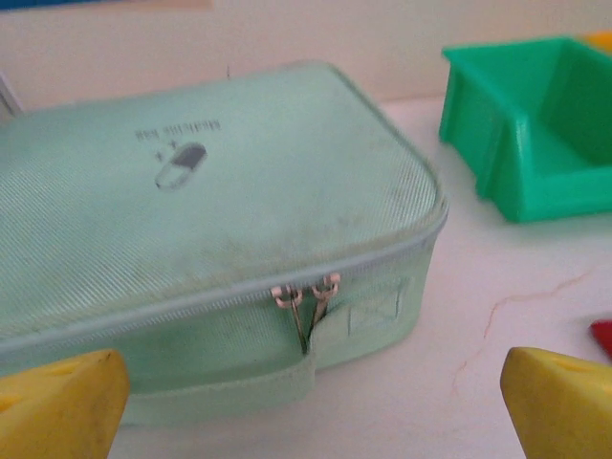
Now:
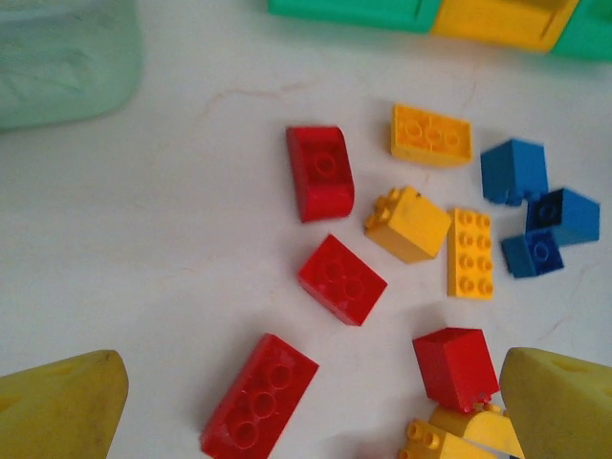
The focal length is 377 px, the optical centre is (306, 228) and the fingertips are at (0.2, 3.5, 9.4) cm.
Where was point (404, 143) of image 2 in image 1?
out of view
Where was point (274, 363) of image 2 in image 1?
out of view
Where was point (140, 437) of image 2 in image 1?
out of view
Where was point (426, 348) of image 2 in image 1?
out of view
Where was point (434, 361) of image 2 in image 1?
out of view
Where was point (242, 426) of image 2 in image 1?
out of view
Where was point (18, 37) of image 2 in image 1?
[371, 272]
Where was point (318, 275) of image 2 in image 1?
out of view
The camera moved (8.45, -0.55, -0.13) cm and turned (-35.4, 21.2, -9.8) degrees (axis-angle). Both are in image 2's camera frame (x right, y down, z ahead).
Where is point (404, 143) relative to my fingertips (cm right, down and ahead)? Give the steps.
In image 1: out of view, so can't triangulate
Depth by eye ≈ 25.8 cm
Right of the camera = (x - centre x) · depth / focal length = (404 - 306) · 25.8 / 377 = 6.7 cm
Down from the camera = (y - centre y) · depth / focal length = (143 - 228) · 25.8 / 377 = -5.8 cm
Offset = (right, down, depth) - fingertips = (6.7, -5.8, 25.8) - (0.2, 3.5, 9.4) = (6.5, -9.3, 16.4) cm
Would the fingertips close on that exact spot? no
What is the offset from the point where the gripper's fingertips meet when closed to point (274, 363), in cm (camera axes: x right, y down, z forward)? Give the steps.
In image 1: out of view, so can't triangulate
Depth by eye ≈ 19.5 cm
Right of the camera = (x - centre x) · depth / focal length = (274 - 306) · 19.5 / 377 = -1.7 cm
Down from the camera = (y - centre y) · depth / focal length = (363 - 228) · 19.5 / 377 = 7.0 cm
Offset = (right, down, depth) - fingertips = (-1.7, 7.0, 19.5) - (0.2, 3.5, 9.4) = (-1.9, 3.5, 10.1) cm
Would the fingertips close on that exact spot? no
